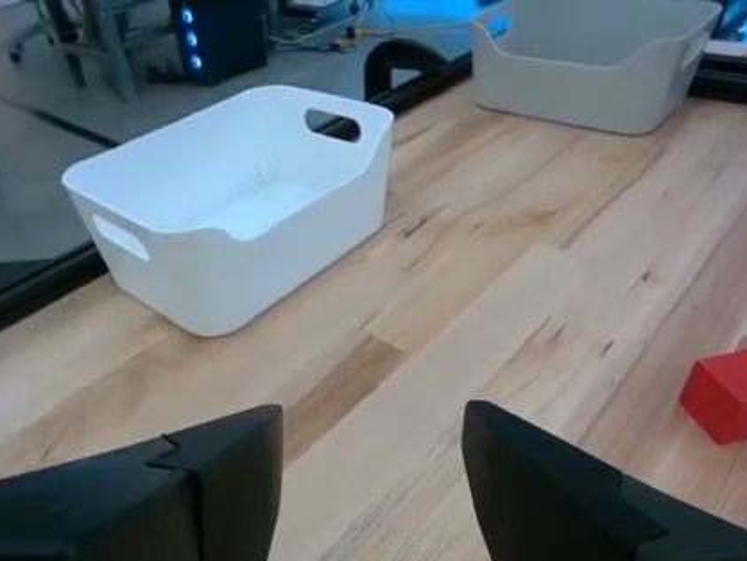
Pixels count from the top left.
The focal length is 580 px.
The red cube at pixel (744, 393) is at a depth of 10.0 inches.
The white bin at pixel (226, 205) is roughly 8.1 inches across.
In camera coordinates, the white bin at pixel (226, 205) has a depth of 19.0 inches.
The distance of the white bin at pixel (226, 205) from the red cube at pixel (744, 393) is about 14.7 inches.
